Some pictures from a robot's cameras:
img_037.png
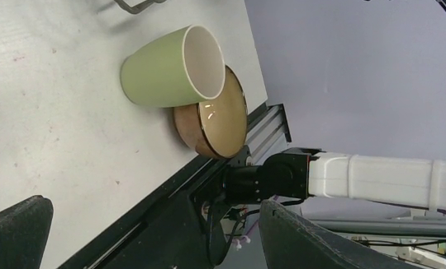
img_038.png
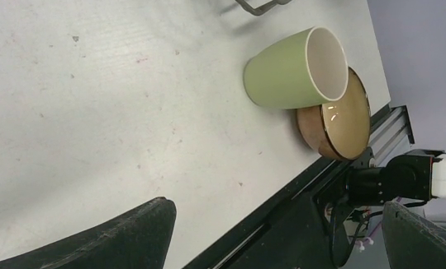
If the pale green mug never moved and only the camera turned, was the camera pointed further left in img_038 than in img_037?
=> yes
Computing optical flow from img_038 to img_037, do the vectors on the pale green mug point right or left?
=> left
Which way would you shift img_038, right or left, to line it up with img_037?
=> left
